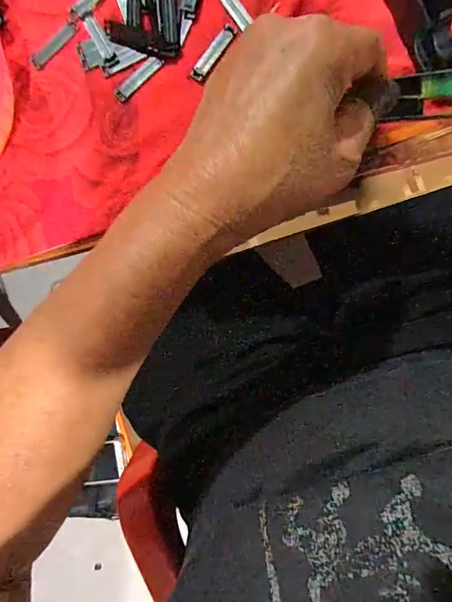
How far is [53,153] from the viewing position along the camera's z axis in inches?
12.28

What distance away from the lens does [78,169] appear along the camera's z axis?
1.024ft

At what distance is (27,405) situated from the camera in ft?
0.563

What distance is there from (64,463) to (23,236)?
20.3cm

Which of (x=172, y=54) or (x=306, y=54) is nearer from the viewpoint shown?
(x=306, y=54)

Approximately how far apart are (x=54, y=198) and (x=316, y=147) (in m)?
0.225

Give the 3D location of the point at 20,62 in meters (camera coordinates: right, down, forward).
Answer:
(-0.157, -0.183, 0.312)

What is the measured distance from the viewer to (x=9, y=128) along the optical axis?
0.997 feet

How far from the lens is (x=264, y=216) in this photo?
17.6 centimetres

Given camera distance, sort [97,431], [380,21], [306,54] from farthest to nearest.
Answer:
[380,21], [97,431], [306,54]

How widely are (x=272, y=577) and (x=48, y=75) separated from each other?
1.189ft

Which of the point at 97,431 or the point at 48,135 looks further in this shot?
the point at 48,135

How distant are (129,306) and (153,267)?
0.062 ft

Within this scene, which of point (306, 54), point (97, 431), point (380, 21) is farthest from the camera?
point (380, 21)

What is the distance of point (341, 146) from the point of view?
179 mm

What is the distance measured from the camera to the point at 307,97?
161 mm

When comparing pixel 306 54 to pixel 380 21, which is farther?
pixel 380 21

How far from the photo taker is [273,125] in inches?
6.40

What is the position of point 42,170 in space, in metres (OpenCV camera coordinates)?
(-0.141, -0.100, 0.312)

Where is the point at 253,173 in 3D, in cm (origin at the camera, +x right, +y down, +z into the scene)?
(1.1, -5.2, 16.4)

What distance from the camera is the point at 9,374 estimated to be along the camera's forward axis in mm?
173

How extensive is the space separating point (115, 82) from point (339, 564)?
341 millimetres

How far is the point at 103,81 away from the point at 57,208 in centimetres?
10.3
